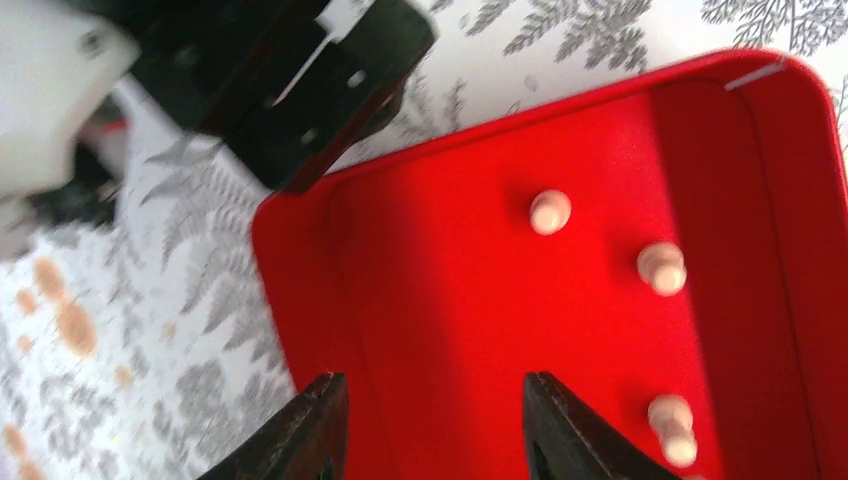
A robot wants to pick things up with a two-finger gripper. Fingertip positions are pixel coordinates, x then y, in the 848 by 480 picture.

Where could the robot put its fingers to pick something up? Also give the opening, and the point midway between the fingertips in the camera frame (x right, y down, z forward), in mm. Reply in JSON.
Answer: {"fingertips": [[641, 224], [674, 302]], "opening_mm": 33, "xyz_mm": [89, 10, 166]}

